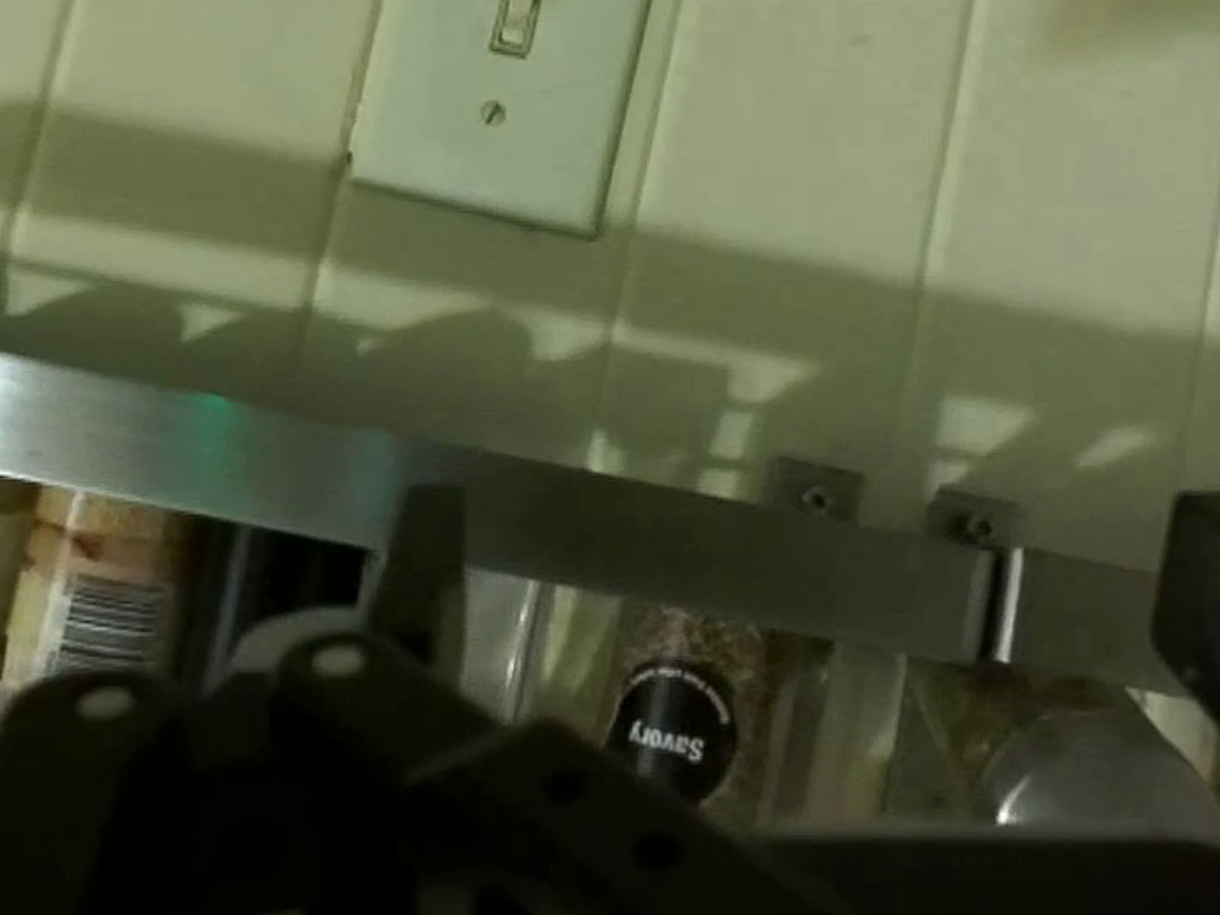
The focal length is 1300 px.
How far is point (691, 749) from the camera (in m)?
0.277
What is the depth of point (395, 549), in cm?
13.9
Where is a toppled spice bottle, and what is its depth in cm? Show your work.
Location: (698, 664)
Endpoints: (613, 697), (771, 732)
Size in the image = sqrt((771 - 613)^2 + (732 - 697)^2) = 162 px
Physical size: about 3.5 cm
Distance from the camera = focal length * physical size / size in the image = 1300 * 3.5 / 162 = 28.1 cm
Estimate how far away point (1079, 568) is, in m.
0.274
